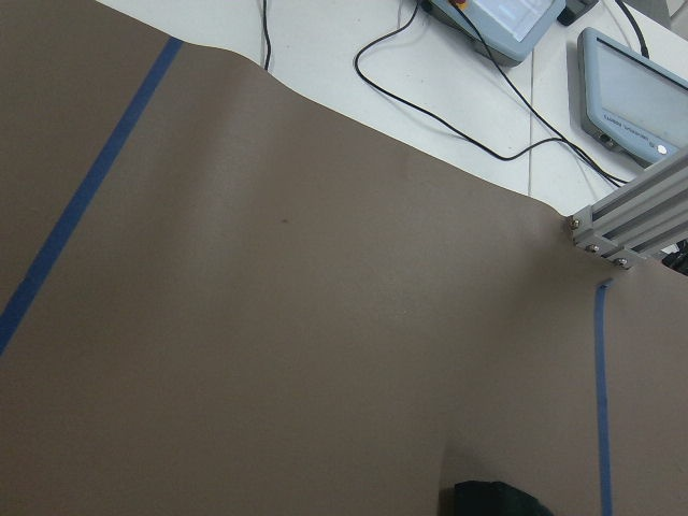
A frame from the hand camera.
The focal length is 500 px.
Query: Please compare the surface at <579, 312> and the surface at <311, 258> and say which is nearer to the camera. Reply in plain English.
Result: The surface at <311, 258> sits closer.
Query: Please compare the surface at <298, 267> and the surface at <653, 242> and say which is nearer to the camera. Reply in plain English.
Result: The surface at <298, 267> sits closer.
Query: depth of the surface at <197, 209>
(Unit: mm) Reply in plain English.
Result: That's 327 millimeters.
Query: i need the depth for the surface at <203, 356>
(Unit: mm) Reply in plain English.
Result: I'd say 291 millimeters.
Query: How much distance separates the camera from the surface at <30, 211> (mm)? Reply in plain English.
Result: Maybe 287 millimeters.
Query: how far is the surface at <311, 258> from the surface at <203, 356> in real life
(Unit: mm) Reply in plain English.
Result: Estimated: 98 millimeters.
Query: Distance between the surface at <579, 312> and the surface at <653, 242> please
(Unit: mm) Reply in plain English.
Result: Straight line: 87 millimeters.
